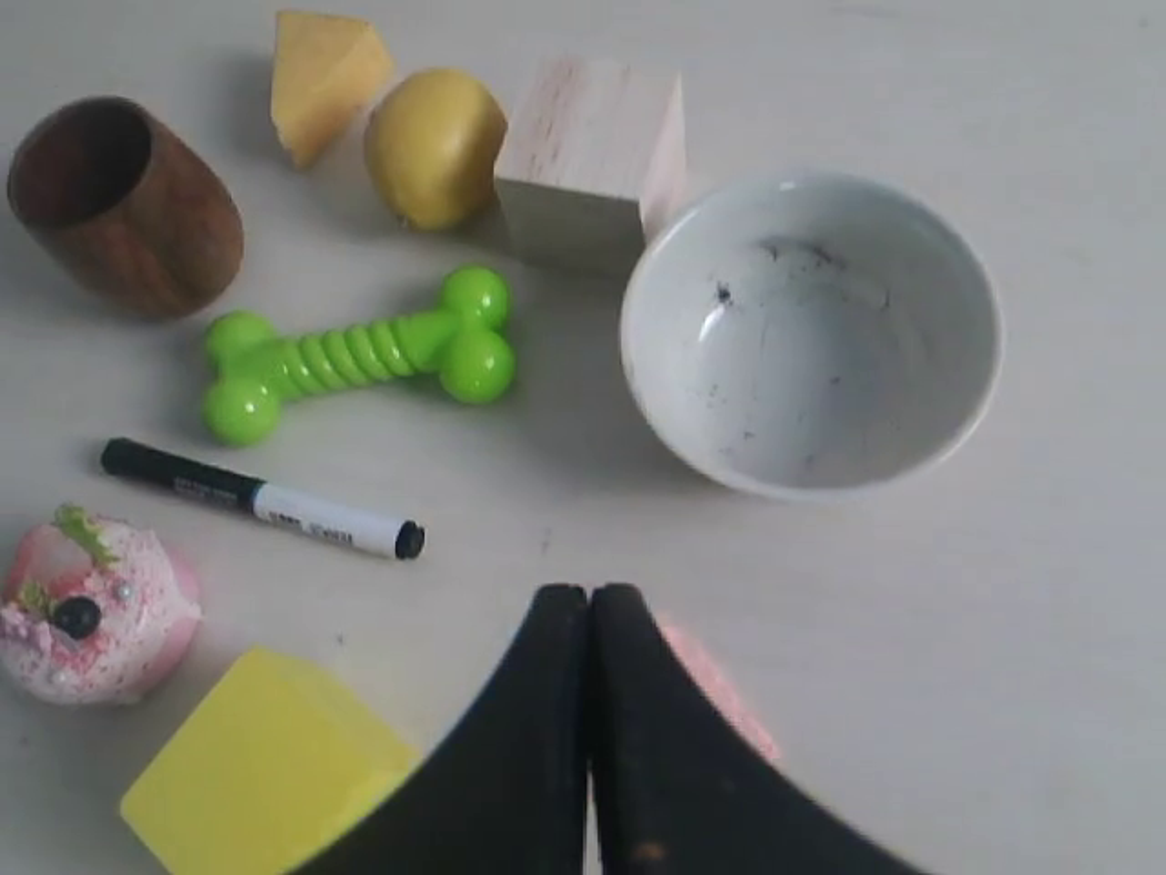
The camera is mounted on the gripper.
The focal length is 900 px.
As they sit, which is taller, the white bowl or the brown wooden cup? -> The brown wooden cup
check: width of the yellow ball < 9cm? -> Yes
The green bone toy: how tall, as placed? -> 2.7cm
